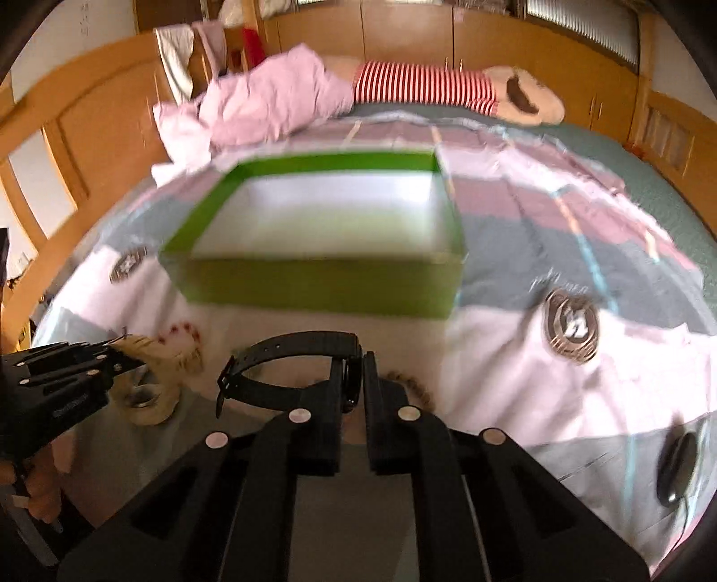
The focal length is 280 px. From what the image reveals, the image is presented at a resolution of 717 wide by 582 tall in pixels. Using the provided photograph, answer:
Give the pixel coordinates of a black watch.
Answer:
(291,354)

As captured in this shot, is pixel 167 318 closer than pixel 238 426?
No

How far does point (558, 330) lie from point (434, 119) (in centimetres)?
67.9

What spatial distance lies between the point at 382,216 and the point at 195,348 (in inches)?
10.33

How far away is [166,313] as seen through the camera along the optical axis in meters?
0.26

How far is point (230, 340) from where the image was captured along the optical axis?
235 millimetres

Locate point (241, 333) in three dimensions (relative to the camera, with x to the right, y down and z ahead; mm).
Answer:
(-104, 39, 239)

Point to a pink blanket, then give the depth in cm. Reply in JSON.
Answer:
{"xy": [269, 108], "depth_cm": 55.6}

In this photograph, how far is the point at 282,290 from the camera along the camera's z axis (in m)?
0.23

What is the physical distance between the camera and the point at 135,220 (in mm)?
388

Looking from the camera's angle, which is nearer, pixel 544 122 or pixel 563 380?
pixel 563 380

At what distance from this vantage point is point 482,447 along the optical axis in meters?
0.06

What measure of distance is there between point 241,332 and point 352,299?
109 mm

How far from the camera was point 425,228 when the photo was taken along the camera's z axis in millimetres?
314

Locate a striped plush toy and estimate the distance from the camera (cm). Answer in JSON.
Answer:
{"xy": [426, 87], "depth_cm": 76.0}

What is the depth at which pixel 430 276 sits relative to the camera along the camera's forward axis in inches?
7.66

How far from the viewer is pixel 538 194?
361mm

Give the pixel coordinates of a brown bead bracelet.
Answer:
(415, 385)

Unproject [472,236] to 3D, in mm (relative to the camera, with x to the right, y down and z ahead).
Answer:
(140, -66, 302)

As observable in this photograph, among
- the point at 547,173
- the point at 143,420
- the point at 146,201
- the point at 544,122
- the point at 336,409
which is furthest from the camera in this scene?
the point at 544,122

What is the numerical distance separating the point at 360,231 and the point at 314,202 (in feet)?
0.33
